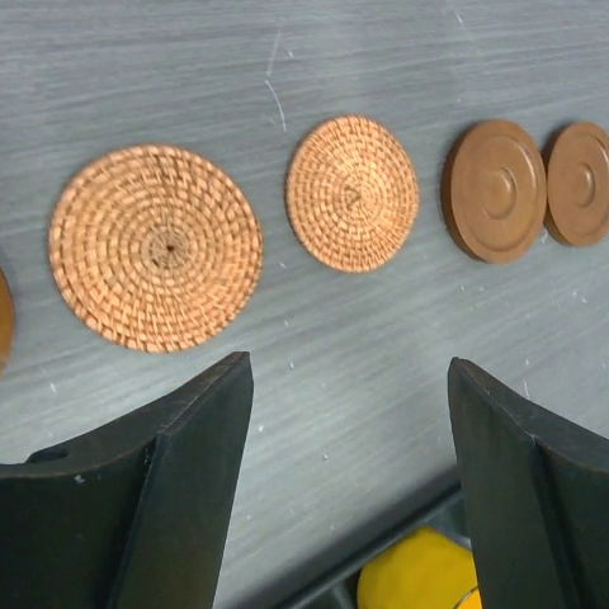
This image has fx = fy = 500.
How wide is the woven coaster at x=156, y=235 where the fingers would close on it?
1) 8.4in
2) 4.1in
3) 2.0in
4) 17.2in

2)

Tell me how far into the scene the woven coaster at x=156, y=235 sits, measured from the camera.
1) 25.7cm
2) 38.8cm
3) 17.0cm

1)

